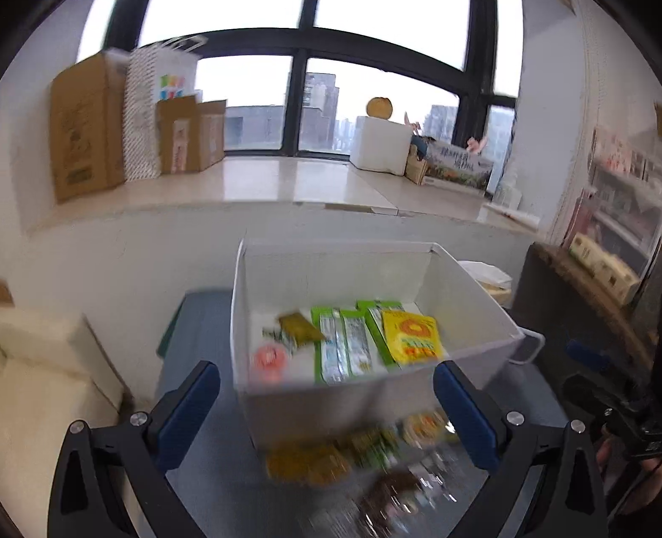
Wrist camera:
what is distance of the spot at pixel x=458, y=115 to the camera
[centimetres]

89

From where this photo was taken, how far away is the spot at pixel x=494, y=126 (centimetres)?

79

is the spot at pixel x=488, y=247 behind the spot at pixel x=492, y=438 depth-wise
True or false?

true

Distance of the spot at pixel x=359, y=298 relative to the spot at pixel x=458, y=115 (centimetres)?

101

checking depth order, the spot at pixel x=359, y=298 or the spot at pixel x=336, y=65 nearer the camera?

spot at pixel x=359, y=298

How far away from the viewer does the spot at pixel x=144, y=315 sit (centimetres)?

47

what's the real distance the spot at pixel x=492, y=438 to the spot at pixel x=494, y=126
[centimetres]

116

